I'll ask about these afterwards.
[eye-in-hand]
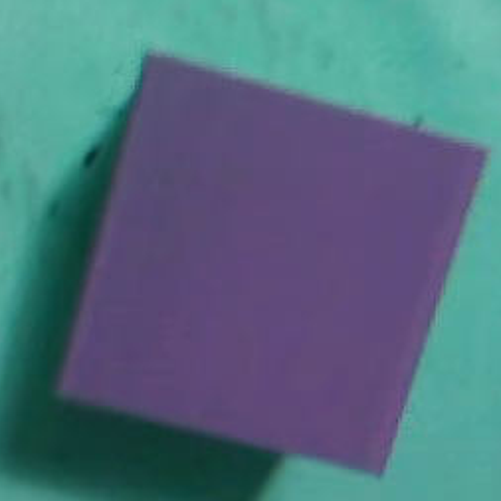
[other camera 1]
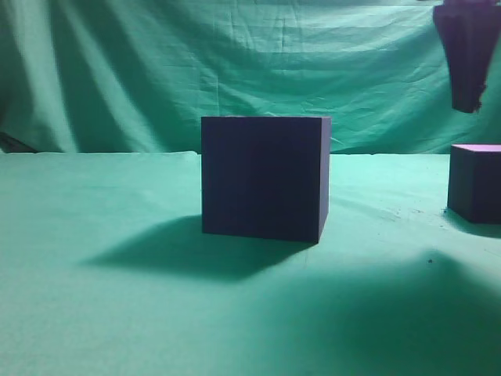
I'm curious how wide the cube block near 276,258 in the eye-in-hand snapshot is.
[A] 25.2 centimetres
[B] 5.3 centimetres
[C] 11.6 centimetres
[B] 5.3 centimetres
